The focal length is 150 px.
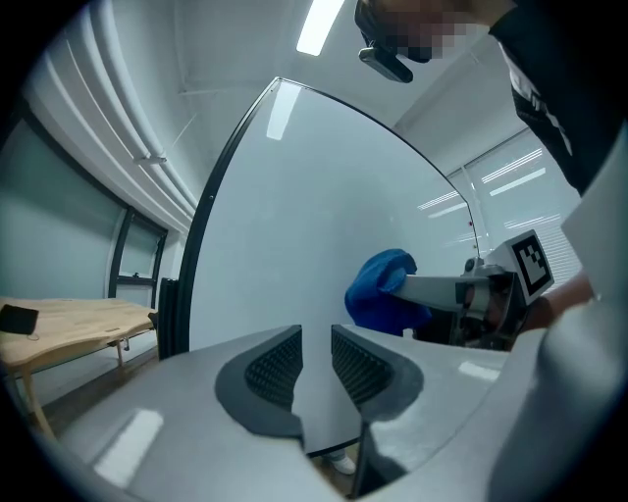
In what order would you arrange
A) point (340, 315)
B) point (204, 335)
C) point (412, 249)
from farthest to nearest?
point (412, 249) > point (340, 315) > point (204, 335)

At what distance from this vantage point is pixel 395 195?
327mm

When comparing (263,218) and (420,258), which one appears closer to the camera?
(263,218)

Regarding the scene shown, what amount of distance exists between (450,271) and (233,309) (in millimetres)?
582

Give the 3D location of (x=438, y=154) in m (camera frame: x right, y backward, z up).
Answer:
(1.359, -1.188, 1.097)

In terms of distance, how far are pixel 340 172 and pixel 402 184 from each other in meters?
0.206

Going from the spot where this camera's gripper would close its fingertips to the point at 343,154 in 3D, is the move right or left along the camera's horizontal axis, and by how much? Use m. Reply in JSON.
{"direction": "right", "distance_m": 0.053}

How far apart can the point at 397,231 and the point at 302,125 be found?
1.041 feet

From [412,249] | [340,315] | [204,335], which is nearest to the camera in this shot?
[204,335]

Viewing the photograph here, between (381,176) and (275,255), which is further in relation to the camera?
(381,176)

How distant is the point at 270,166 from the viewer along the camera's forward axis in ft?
0.723

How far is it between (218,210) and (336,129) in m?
0.327

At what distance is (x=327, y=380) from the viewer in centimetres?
18.8

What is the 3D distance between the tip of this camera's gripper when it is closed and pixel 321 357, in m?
0.133

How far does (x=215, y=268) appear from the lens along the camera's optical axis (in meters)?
0.166

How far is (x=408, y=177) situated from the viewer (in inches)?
14.71

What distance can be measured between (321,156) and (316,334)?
0.319m

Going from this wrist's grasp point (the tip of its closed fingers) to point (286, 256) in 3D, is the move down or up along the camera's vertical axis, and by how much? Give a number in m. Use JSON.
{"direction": "up", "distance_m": 0.047}

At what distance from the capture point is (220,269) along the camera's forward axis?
169 mm

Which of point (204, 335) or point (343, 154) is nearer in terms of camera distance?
point (204, 335)

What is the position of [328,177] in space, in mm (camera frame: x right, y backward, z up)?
(22, -259, 140)

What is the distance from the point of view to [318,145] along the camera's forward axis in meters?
0.267

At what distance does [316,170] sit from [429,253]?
13.72 inches

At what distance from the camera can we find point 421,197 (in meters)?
0.380

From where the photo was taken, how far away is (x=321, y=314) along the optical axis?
20.8cm

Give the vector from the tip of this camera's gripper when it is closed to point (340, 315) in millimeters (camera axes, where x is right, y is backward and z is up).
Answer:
(30, -107, -44)

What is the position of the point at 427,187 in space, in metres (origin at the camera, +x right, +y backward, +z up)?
(0.383, -0.416, 0.224)
